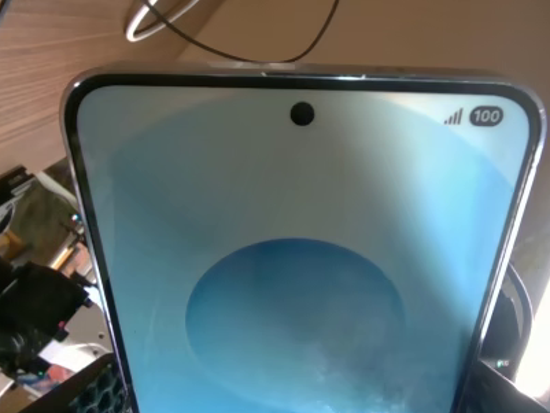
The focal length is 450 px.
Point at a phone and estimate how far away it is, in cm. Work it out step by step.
Position in the image: (302, 194)
Endpoints: (96, 266), (504, 266)
Span in pixels = 504 - 96 = 408 px
Real span ≈ 7.0 cm
Distance = focal length · real span / span in pixels = 450 · 7.0 / 408 = 7.7 cm
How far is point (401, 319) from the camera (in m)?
0.081
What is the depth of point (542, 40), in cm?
76.0
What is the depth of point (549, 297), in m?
1.867
